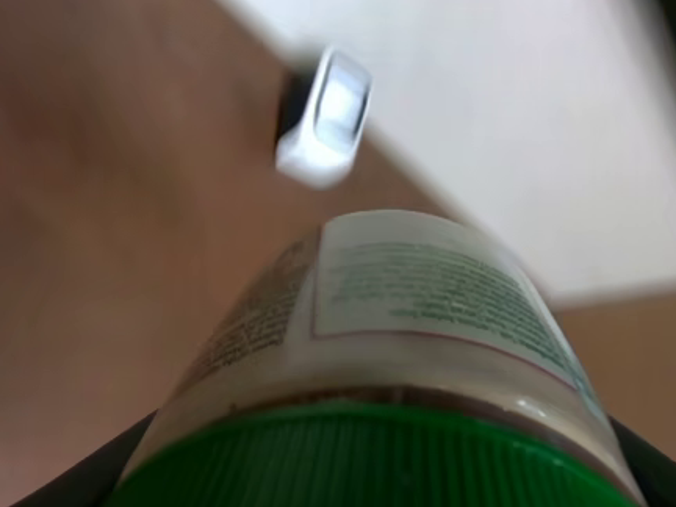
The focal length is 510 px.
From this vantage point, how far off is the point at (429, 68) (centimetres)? The point at (429, 68) sits about 65.1 cm away.
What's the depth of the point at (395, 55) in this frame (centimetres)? The depth is 64.6 cm.
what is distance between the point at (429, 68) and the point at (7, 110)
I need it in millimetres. Around 467 mm.
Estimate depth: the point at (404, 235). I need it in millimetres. Roughly 90 mm from the viewpoint.
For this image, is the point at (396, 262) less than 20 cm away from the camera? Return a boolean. true
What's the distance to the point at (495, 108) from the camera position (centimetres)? About 69.0 cm from the camera.
